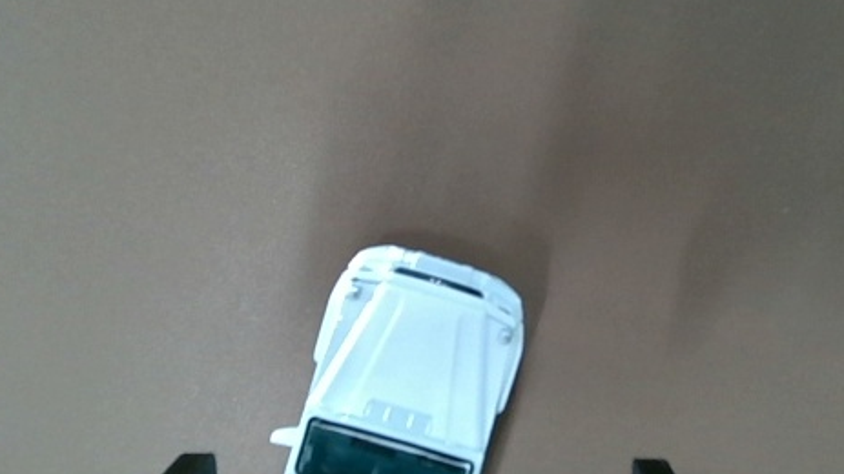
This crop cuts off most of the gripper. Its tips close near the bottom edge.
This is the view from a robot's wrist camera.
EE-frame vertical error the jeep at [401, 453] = up 5 millimetres
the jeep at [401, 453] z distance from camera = 164 millimetres
